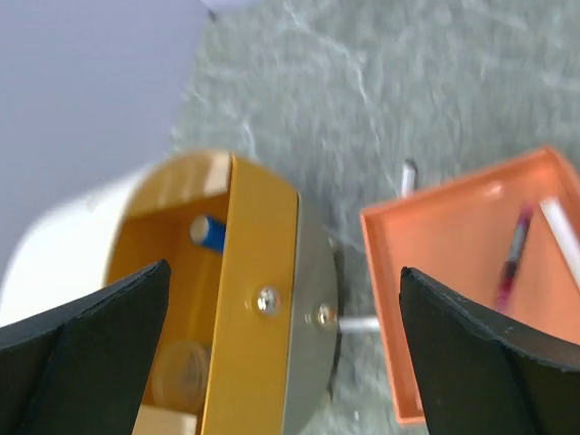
Input: Estimate depth: the surface at column 270, row 155.
1. 0.16 meters
2. 1.02 meters
3. 0.55 meters
4. 0.30 meters
Output: 3
Input: Give the depth of the surface at column 400, row 89 relative to the camera.
1. 0.46 meters
2. 0.12 meters
3. 0.24 meters
Output: 1
Input: between the surface at column 329, row 131 and the surface at column 505, row 220 which is further from camera
1. the surface at column 329, row 131
2. the surface at column 505, row 220
Output: 1
Input: Depth check: is the surface at column 344, row 243 in front of the surface at column 167, row 361 from the camera's point of view?
1. No
2. Yes
Output: 1
Input: Calculate the distance from the surface at column 329, row 131 to the surface at column 469, row 151.
1. 0.18 meters
2. 0.25 meters
Output: 1
